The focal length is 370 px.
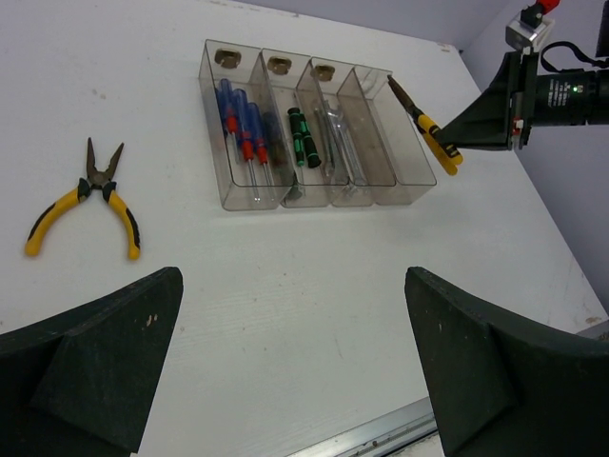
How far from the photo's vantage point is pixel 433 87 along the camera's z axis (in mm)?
777

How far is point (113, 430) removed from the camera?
98 millimetres

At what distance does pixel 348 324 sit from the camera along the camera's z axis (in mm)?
453

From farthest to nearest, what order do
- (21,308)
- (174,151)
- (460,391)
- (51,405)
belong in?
(174,151), (21,308), (460,391), (51,405)

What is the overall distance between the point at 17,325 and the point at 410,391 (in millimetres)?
414

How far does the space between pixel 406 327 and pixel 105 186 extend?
398mm

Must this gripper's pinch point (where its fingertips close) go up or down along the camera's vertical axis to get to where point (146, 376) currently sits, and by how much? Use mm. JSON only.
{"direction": "down", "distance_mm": 29}

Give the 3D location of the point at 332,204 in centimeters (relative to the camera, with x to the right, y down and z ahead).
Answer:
(3.5, -4.1, 51.7)

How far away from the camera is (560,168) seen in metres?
0.759

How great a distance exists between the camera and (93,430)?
0.292 ft

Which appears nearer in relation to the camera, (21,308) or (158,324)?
(158,324)

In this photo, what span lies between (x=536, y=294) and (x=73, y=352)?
27.40 inches

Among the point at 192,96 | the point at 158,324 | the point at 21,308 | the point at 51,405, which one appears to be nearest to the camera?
the point at 51,405

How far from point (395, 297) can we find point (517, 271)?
0.270 metres

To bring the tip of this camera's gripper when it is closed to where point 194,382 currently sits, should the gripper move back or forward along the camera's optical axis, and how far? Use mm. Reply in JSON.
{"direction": "forward", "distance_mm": 209}

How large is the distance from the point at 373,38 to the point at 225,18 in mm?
318

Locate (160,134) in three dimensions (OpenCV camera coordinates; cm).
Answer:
(-18.4, -12.4, 46.3)

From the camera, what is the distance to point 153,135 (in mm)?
458

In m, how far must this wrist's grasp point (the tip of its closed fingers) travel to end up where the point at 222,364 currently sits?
0.266

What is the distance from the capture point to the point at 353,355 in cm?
43.7

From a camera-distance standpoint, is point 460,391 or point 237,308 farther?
point 237,308

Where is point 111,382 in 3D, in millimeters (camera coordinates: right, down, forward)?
(-51, 39, 97)

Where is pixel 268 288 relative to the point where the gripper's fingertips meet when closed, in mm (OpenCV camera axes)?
(-38, 47, 283)

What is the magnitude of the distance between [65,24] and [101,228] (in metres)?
0.300

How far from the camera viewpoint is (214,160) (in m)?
0.470

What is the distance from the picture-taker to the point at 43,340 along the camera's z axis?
0.076m

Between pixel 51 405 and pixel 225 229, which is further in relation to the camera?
pixel 225 229
